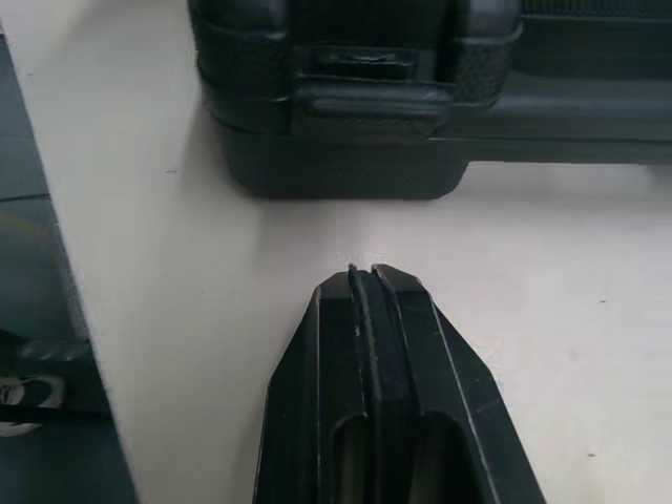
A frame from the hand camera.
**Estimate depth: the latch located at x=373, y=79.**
Somewhere near 0.077 metres.

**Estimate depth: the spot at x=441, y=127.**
Somewhere near 0.086 metres.

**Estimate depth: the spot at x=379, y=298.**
Somewhere near 0.074 metres.

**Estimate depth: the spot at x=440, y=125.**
Somewhere near 0.083 metres.

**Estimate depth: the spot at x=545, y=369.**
Somewhere near 0.099 metres.

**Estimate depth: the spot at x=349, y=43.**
Somewhere near 0.076 metres.

